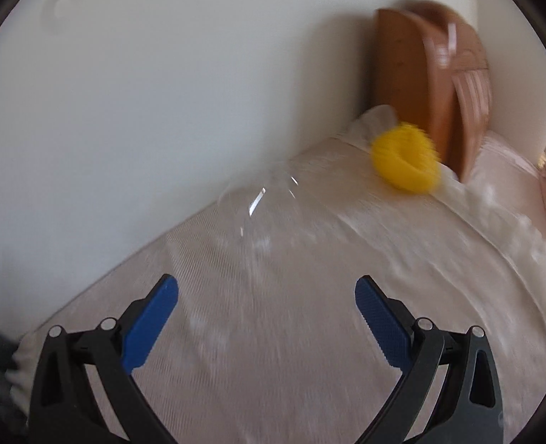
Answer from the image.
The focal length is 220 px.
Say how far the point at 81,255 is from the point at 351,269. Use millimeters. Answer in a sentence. The segment joining the point at 81,255 and the point at 351,269 has a length of 276 mm.
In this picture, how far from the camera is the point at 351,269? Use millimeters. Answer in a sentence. The distance between the lens and the point at 351,269 is 169 mm.
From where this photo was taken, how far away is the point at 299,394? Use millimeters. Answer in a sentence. In camera coordinates, the point at 299,394 has a depth of 115 mm.
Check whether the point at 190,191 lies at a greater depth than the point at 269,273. yes
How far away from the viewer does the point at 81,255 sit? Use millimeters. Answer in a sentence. Relative to the camera, the point at 81,255 sits at a depth of 172 mm.
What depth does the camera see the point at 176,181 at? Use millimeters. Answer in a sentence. The range from the camera to the point at 176,181 is 203 mm.
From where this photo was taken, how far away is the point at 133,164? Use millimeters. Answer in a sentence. From the viewpoint of this photo, the point at 133,164 is 167 mm away.
